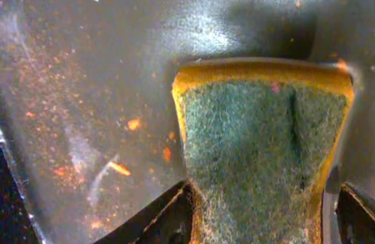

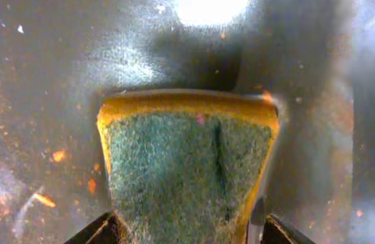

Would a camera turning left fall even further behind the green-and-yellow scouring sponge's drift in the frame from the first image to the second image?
No
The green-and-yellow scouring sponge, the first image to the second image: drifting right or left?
Left
